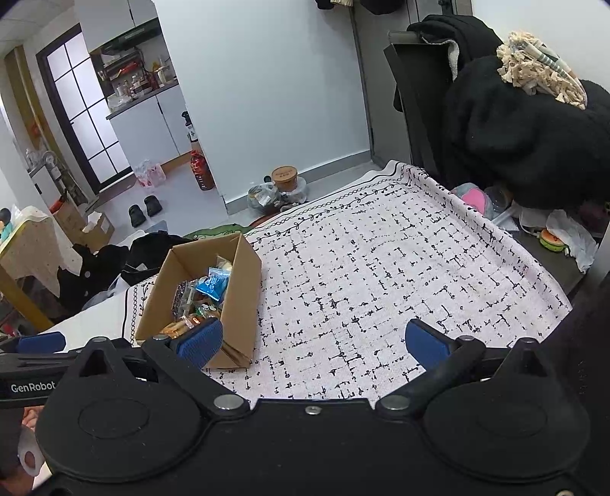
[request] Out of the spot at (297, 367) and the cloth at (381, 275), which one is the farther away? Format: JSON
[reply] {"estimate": "cloth at (381, 275)"}
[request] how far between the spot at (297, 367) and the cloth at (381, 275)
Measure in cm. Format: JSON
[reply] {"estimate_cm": 19.5}
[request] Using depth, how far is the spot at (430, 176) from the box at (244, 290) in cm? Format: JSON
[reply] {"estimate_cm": 41.3}
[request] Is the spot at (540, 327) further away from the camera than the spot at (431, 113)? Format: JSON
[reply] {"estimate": false}
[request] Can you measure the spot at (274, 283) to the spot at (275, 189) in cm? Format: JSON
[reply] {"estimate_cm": 101.0}
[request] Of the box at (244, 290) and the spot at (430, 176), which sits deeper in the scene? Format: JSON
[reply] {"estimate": "spot at (430, 176)"}
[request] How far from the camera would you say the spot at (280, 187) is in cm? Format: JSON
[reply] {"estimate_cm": 142.7}
